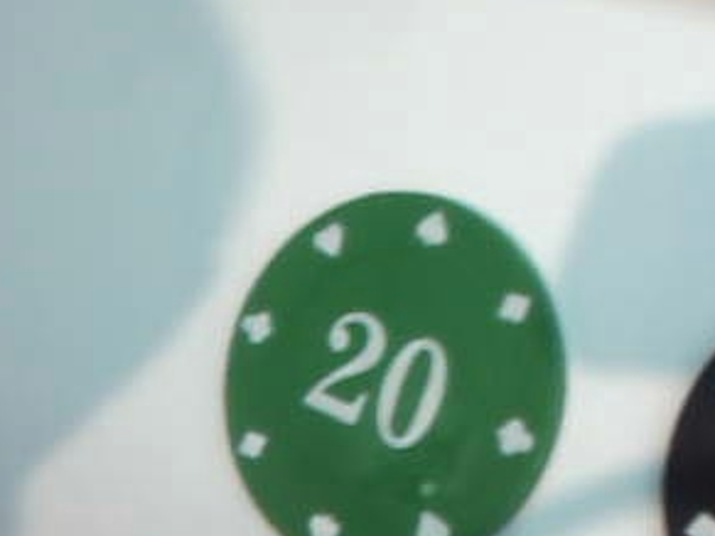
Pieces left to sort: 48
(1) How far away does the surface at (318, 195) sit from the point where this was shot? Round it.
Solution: 12 cm
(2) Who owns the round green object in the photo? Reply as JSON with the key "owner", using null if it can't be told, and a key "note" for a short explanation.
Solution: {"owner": null, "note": "The photo doesn't show who owns it, so I can't tell."}
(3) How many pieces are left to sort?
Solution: 48 pieces
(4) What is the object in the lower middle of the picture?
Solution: A poker chip
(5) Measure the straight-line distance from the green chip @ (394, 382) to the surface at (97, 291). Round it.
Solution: 4 cm
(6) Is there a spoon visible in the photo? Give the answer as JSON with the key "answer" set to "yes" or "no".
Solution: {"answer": "no"}
